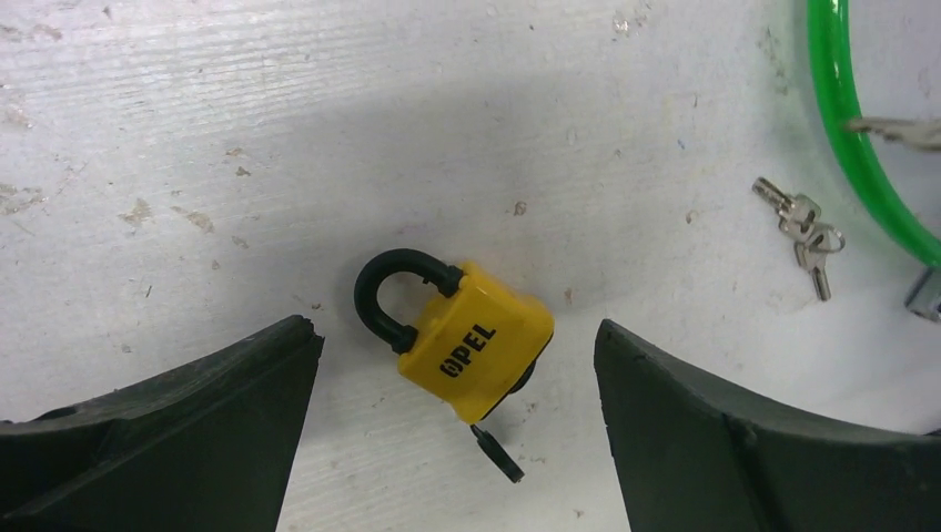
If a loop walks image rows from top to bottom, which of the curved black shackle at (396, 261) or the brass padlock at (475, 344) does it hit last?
The brass padlock.
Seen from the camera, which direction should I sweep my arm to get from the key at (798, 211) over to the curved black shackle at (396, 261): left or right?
Left.
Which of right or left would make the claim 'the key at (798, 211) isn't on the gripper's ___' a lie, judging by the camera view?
Right.
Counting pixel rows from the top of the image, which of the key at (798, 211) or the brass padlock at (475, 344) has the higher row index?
The brass padlock.
